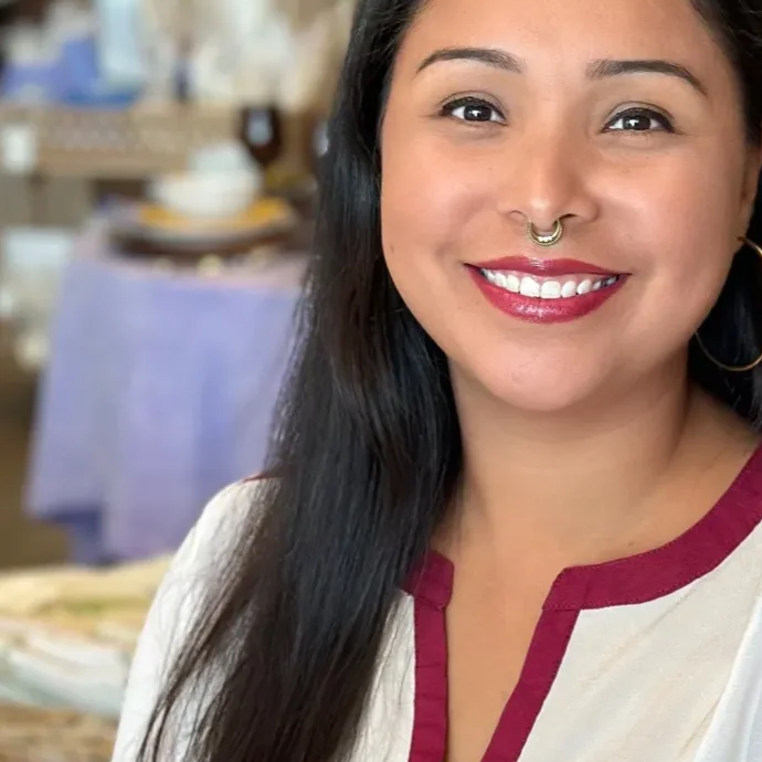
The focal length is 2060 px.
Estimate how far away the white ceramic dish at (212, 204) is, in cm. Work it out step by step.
Edge pixels: (152, 198), (257, 199)
Physical size ≈ 17.3 cm
Size in the image = sqrt((257 - 152)^2 + (199 - 198)^2) = 105 px
Depth = focal length * physical size / size in the image = 2060 * 17.3 / 105 = 339.4 cm
